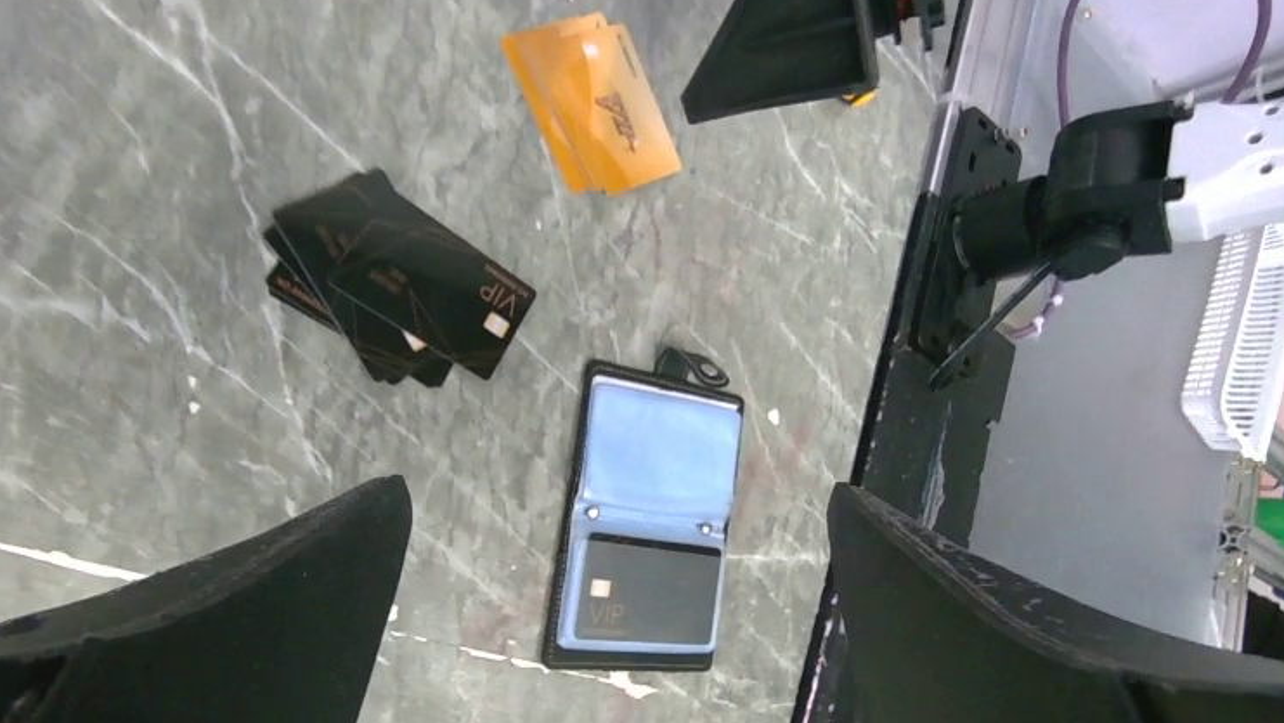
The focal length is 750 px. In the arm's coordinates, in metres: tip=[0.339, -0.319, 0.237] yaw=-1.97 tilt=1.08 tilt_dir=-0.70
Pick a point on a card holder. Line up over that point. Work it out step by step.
Card holder: at (655, 456)
Spot straight below the gripper: (394, 492)
Gap right in the image ≈ 0.134 m
Gap up in the image ≈ 0.021 m
Image right, in the arm's axes = (cos(yaw), sin(yaw)) = (cos(-1.97), sin(-1.97)) = (-0.389, -0.921)
Image up, in the arm's axes = (-sin(yaw), cos(yaw)) = (0.921, -0.389)
Move = gap right × image right + gap up × image up = 0.134 × (-0.389, -0.921) + 0.021 × (0.921, -0.389) = (-0.033, -0.132) m
New position = tip + move = (0.339, -0.319) + (-0.033, -0.132) = (0.306, -0.451) m
Length of the move = √((-0.033)² + (-0.132)²) = 0.136 m
Lined up before the move (within 0.02 m)? 0.136 ≥ 0.02, so no
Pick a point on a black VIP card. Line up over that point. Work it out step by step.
Black VIP card: at (411, 274)
Spot straight below the gripper: (394, 492)
Gap right in the image ≈ 0.001 m
Gap up in the image ≈ 0.100 m
Image right, in the arm's axes = (cos(yaw), sin(yaw)) = (cos(-1.97), sin(-1.97)) = (-0.389, -0.921)
Image up, in the arm's axes = (-sin(yaw), cos(yaw)) = (0.921, -0.389)
Move = gap right × image right + gap up × image up = 0.001 × (-0.389, -0.921) + 0.100 × (0.921, -0.389) = (0.092, -0.040) m
New position = tip + move = (0.339, -0.319) + (0.092, -0.040) = (0.431, -0.359) m
Length of the move = √(0.092² + (-0.040)²) = 0.100 m
Lined up before the move (within 0.02 m)? 0.100 ≥ 0.02, so no
